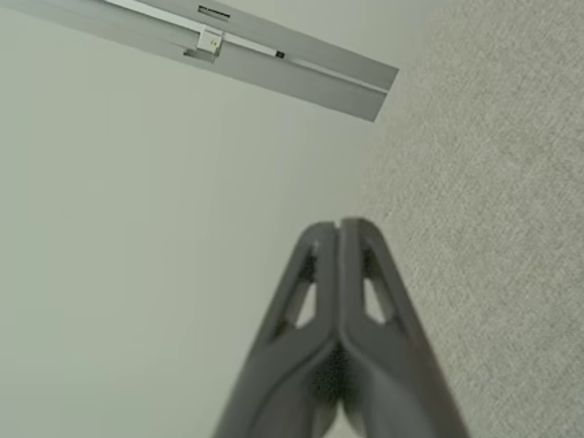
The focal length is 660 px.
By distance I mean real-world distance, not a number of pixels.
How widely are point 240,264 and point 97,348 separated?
0.887 feet

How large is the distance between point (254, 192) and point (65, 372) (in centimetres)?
44.4

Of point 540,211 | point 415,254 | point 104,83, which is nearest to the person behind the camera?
point 540,211

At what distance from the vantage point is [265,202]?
0.880 metres

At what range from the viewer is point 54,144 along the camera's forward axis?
0.815 m

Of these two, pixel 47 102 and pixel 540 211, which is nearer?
pixel 540 211

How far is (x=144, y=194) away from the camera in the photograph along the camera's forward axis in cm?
86.3

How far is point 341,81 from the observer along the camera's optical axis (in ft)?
2.575

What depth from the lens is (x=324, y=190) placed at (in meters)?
0.869

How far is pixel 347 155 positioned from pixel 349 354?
0.767 m

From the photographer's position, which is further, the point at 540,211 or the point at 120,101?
the point at 120,101

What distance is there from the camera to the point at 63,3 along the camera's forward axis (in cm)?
71.8

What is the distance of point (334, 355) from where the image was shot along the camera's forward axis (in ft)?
0.264

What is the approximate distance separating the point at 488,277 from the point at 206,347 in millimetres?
810

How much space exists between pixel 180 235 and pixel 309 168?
0.659 ft

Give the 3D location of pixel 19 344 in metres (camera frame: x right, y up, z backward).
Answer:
(-0.406, -0.186, -1.007)

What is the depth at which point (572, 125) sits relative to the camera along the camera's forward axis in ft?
0.785

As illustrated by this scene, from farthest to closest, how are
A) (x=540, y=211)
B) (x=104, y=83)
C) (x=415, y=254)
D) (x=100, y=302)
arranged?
(x=100, y=302) > (x=104, y=83) > (x=415, y=254) > (x=540, y=211)

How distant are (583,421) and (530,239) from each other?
0.228 ft

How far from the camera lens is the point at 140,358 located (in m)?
1.036

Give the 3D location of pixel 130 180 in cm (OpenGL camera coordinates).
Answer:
(-20.5, 4.9, -85.0)

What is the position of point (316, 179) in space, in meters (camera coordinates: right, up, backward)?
(0.031, 0.052, -0.863)
